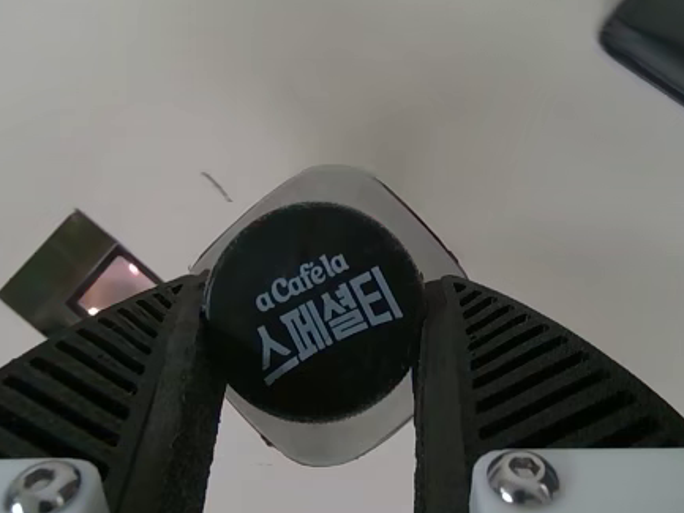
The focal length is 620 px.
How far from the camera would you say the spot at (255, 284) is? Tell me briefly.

Maybe 10.7cm.

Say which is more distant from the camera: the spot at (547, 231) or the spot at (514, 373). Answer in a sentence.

That would be the spot at (547, 231).

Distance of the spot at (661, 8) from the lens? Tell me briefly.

30.5cm or so.

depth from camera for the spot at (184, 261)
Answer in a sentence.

It's 32.3cm away.

